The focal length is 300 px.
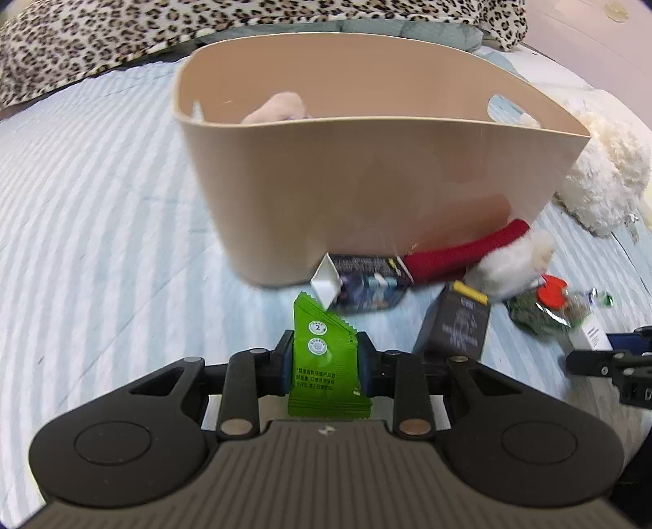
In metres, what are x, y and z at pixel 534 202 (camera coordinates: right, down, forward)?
(0.155, -0.047, 0.186)

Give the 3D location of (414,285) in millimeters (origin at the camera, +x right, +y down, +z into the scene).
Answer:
(56, 12, 187)

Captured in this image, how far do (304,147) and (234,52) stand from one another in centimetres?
18.7

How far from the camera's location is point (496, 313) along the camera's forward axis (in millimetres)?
186

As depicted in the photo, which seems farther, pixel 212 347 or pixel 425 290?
pixel 425 290

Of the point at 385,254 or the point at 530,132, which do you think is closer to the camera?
the point at 530,132

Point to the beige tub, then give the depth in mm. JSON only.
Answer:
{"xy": [366, 179], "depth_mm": 121}

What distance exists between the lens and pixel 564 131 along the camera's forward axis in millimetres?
182

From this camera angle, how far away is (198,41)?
1.437 feet

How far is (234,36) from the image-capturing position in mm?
449

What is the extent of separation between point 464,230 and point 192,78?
20.4cm

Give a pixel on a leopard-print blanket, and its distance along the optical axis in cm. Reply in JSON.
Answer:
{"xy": [162, 32], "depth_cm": 37.7}

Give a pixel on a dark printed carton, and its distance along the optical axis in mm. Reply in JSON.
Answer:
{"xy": [362, 280], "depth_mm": 156}

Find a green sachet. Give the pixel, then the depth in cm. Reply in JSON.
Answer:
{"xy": [323, 358], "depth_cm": 12.4}

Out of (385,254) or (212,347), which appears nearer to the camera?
(212,347)

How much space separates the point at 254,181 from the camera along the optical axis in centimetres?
11.1

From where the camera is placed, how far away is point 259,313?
0.17 m

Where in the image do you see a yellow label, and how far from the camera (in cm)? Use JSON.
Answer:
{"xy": [470, 292], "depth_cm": 16.0}

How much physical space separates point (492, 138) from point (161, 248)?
0.21 metres

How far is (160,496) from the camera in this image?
3.5cm

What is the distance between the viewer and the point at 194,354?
15.1 centimetres

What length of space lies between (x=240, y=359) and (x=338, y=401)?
0.05m
